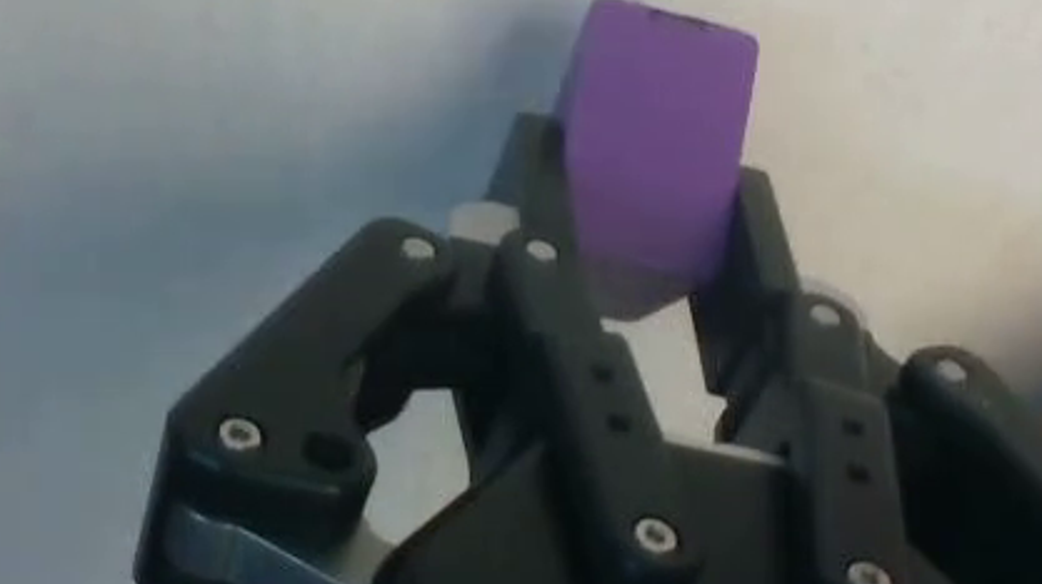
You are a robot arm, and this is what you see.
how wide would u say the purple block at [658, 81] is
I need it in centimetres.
Around 3 centimetres.
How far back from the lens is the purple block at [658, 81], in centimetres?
Around 23 centimetres.
